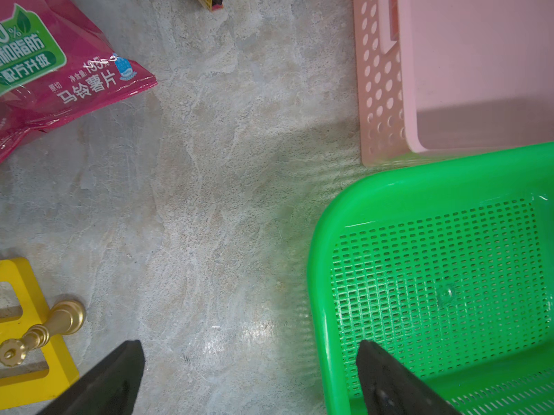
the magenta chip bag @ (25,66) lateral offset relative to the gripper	left: 0.161 m
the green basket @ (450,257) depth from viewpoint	0.266 m
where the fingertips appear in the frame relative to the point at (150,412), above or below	above
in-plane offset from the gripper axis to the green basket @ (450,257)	right: 0.228 m / down: 0.072 m
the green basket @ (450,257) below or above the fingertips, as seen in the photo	above
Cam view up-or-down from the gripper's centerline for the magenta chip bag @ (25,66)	up
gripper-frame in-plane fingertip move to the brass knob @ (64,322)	left: 0.166 m / down: 0.084 m
